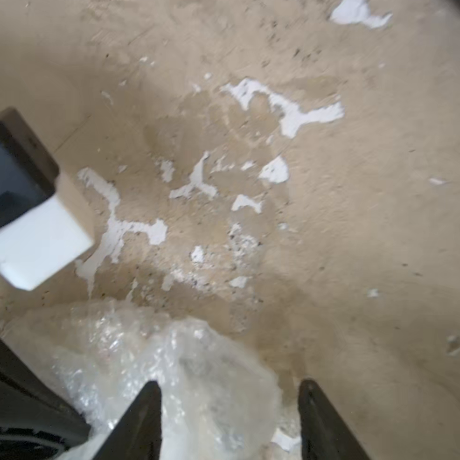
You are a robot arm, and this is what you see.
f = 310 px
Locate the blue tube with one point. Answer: The camera can't see the blue tube from here.
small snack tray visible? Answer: No
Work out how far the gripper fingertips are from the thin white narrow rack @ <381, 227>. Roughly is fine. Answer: This photo doesn't show any thin white narrow rack.
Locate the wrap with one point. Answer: <168, 368>
